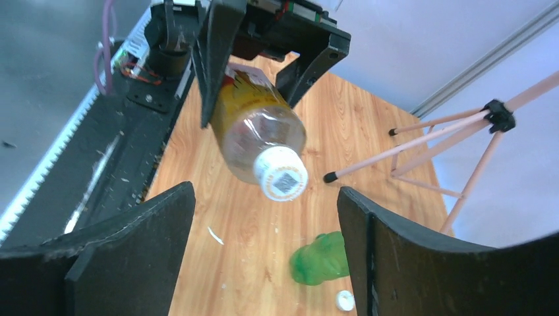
- If the two objects were actually the same size, which would look smaller in the image, the white cap at (278, 169) or the green bottle at (319, 259)?
- the green bottle
- If you crop this photo a little at a time from the bottom edge, which of the green bottle at (319, 259) or the white cap at (278, 169) gets cut off first?
- the green bottle
